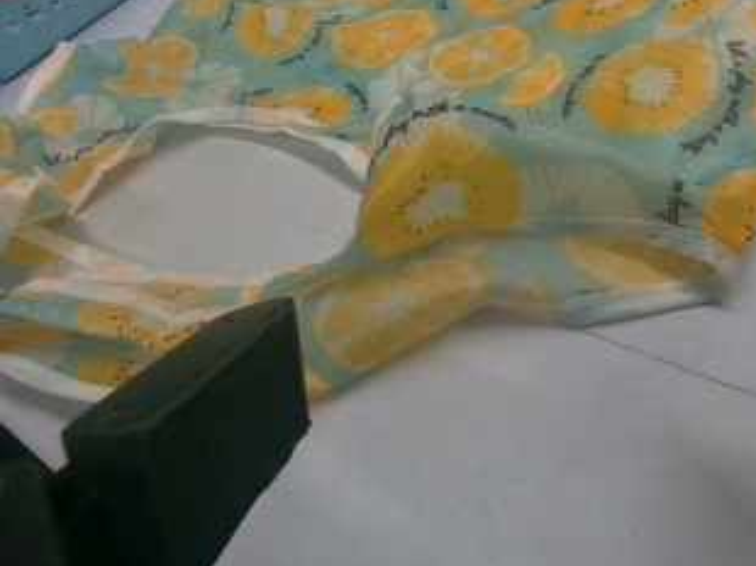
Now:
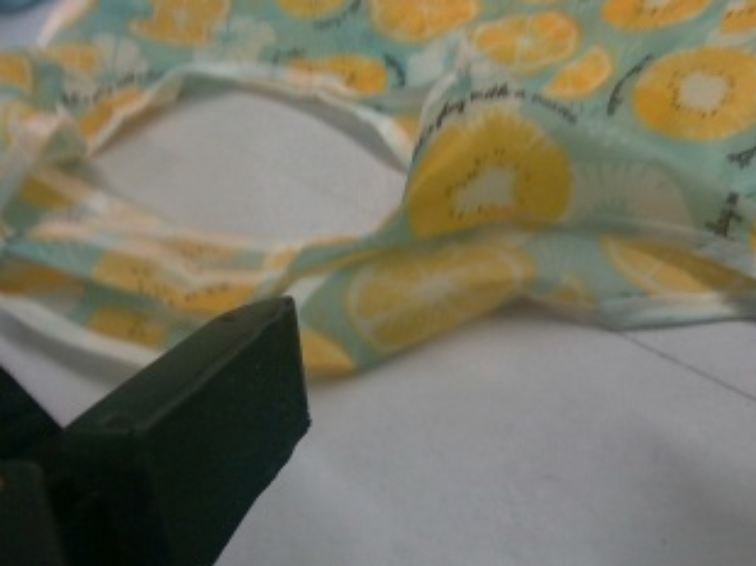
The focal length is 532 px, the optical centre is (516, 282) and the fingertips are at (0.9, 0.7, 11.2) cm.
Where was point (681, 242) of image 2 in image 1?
[636, 235]
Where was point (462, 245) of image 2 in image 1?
[424, 259]
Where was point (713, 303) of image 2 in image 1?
[673, 291]
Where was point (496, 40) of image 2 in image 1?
[452, 57]
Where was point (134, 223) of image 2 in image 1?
[115, 272]
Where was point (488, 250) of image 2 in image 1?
[449, 261]
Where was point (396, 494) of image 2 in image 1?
[375, 509]
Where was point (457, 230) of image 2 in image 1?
[418, 245]
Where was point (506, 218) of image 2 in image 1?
[464, 228]
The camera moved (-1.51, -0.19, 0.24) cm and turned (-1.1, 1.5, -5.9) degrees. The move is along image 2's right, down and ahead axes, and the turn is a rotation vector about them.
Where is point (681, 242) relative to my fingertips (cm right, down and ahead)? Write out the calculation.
Same point in image 1: (636, 235)
Lens distortion: small
With the camera's turn undone = (636, 235) rotated by (1.1, -1.5, 5.9) degrees = (626, 237)
Shift in x = 626 - 681 = -55 px
Pixels from centre = 626 - 516 = 110 px
Depth = (focal length * move right - pixels from centre * move ahead) / shift = (532 * (-1.51) - 110 * 0.24) / (-55) = (-803.32 - 26.4) / (-55) = -829.72 / (-55) = 15.1 cm
Right of the camera = (x - centre x) * depth / focal length = (681 - 516) * 15.1 / 532 = 4.7 cm
Down from the camera = (y - centre y) * depth / focal length = (242 - 282) * 15.1 / 532 = -1.1 cm
Offset = (right, down, depth) - fingertips = (4.7, -1.1, 15.1) - (0.9, 0.7, 11.2) = (3.8, -1.8, 3.9) cm
Between the fingers? no
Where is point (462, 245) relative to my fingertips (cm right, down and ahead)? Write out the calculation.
Same point in image 1: (424, 259)
Lens distortion: small
With the camera's turn undone = (424, 259) rotated by (1.1, -1.5, 5.9) degrees = (413, 239)
Shift in x = 413 - 462 = -49 px
Pixels from centre = 413 - 516 = -103 px
Depth = (focal length * move right - pixels from centre * move ahead) / shift = (532 * (-1.51) - (-103) * 0.24) / (-49) = (-803.32 - (-24.72)) / (-49) = -778.6 / (-49) = 15.9 cm
Right of the camera = (x - centre x) * depth / focal length = (462 - 516) * 15.9 / 532 = -1.6 cm
Down from the camera = (y - centre y) * depth / focal length = (245 - 282) * 15.9 / 532 = -1.1 cm
Offset = (right, down, depth) - fingertips = (-1.6, -1.1, 15.9) - (0.9, 0.7, 11.2) = (-2.5, -1.8, 4.7) cm
Between the fingers? no
